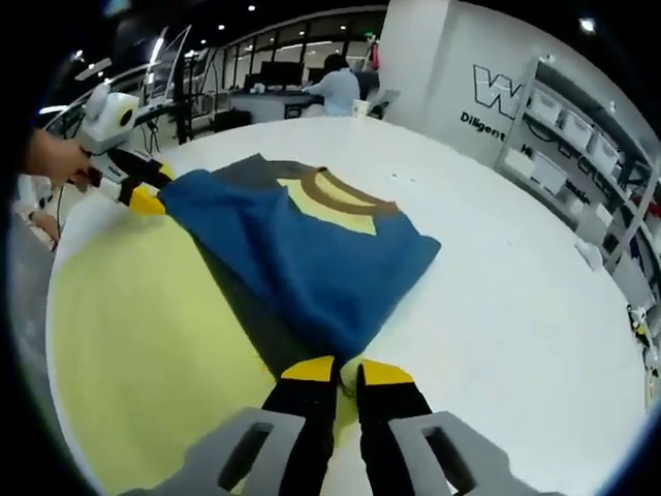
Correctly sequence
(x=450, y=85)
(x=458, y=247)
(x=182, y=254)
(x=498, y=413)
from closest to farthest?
(x=498, y=413)
(x=182, y=254)
(x=458, y=247)
(x=450, y=85)

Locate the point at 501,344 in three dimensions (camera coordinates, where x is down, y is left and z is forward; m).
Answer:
(0.078, -0.143, 0.149)

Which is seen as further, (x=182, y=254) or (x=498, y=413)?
(x=182, y=254)

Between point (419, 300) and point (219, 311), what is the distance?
0.158 metres

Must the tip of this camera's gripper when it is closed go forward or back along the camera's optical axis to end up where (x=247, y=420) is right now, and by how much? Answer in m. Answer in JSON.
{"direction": "back", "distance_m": 0.077}

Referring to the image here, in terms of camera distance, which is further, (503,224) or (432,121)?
(432,121)

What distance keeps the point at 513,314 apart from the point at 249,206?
1.001 feet

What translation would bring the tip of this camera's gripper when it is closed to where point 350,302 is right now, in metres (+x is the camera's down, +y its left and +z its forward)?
(-0.027, 0.006, 0.015)

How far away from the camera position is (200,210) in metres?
0.202

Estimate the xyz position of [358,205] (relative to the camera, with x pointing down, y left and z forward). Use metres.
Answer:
(-0.064, -0.019, 0.257)

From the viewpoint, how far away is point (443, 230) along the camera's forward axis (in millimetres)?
257

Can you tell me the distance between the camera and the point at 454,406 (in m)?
0.111

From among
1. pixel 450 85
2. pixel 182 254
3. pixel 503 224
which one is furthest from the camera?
pixel 450 85

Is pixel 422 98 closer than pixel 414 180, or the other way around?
pixel 414 180

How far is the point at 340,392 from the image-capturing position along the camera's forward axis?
0.354 feet

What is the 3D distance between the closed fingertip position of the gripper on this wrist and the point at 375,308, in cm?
2.9

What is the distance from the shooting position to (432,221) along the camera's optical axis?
267 mm

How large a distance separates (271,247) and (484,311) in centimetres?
20.3

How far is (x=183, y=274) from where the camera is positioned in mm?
151

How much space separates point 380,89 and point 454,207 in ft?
7.855

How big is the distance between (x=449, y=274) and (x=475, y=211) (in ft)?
0.659

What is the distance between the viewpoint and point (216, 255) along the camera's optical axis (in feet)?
0.556

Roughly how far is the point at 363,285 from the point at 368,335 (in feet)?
0.129

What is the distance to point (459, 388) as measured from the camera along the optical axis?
121 mm

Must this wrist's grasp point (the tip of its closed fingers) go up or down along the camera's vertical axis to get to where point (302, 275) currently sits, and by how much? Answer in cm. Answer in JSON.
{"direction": "up", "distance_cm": 4.3}

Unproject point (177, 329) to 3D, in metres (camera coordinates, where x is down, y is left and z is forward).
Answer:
(0.051, 0.119, 0.118)

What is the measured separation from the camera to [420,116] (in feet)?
6.019
